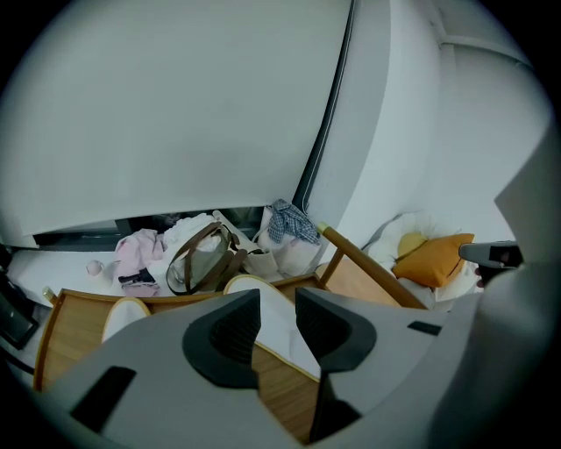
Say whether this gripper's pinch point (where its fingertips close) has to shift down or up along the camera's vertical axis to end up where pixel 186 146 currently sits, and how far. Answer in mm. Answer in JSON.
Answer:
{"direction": "up", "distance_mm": 329}

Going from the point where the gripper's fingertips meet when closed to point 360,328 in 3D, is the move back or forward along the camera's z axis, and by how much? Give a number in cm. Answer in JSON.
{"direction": "back", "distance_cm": 6.1}

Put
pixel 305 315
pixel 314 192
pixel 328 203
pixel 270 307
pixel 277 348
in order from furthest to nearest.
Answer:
pixel 314 192, pixel 328 203, pixel 270 307, pixel 277 348, pixel 305 315

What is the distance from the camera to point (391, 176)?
0.53 meters

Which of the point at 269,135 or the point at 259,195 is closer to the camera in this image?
the point at 269,135

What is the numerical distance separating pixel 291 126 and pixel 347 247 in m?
0.54

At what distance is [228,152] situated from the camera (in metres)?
0.45

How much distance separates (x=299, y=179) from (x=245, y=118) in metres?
0.40

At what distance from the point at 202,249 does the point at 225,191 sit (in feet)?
0.87

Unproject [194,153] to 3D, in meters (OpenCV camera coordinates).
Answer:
(-0.297, -0.261, 0.390)

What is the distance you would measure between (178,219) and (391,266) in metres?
1.38

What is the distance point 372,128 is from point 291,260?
624 millimetres

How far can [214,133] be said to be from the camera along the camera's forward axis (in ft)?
1.26

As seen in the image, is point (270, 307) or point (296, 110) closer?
point (270, 307)

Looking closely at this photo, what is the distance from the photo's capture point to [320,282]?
308 millimetres

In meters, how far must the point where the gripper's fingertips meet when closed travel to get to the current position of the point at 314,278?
0.24

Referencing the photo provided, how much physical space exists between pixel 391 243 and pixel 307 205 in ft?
2.25

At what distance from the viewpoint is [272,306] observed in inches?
8.55

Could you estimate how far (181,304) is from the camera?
0.19 metres

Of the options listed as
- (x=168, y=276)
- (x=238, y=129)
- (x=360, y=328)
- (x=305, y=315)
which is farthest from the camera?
(x=238, y=129)

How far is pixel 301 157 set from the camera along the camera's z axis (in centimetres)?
61.1

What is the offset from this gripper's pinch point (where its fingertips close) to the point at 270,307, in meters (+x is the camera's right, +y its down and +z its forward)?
(-0.021, 0.092, 0.105)

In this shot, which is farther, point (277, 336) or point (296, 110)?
point (296, 110)

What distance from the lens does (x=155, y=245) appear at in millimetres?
463

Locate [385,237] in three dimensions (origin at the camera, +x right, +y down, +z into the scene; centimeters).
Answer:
(77.0, 8.0, 79.5)

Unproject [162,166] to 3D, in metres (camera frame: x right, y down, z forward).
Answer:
(-0.407, -0.213, 0.356)

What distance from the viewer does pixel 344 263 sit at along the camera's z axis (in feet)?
2.30
